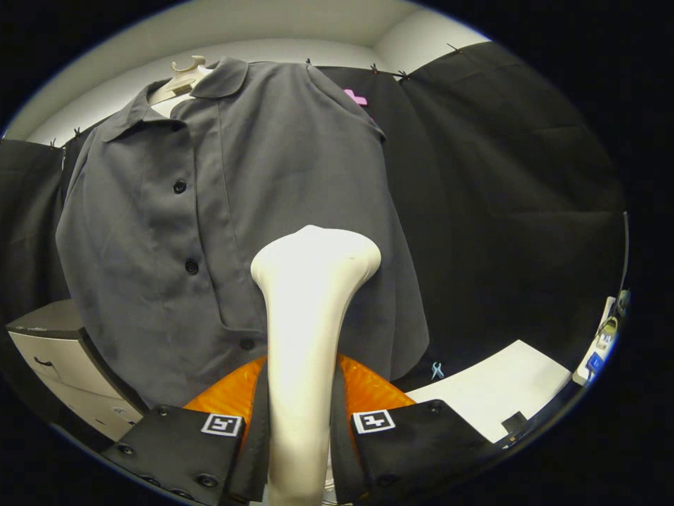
Guess how far the spot at pixel [126, 325] is from the lens. Answer in cm. Answer in JSON.
=> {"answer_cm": 18.7}
From where this photo was taken, how far away is the spot at pixel [432, 262]? Answer in cm. Answer in JSON.
=> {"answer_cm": 105.0}
What depth does the camera see the spot at pixel [219, 304] at? Answer in cm. Answer in JSON.
=> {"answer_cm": 22.0}
Give me the range from the camera to the spot at pixel [257, 348]. Answer in cm. Answer in JSON.
=> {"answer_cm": 23.0}
More than 40 centimetres between the camera and the spot at pixel [210, 202]? Answer in JSON.
=> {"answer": false}
Please tell me the depth of the spot at pixel [422, 370] as seen from the camera. Answer in cm. Answer in JSON.
=> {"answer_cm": 122.2}
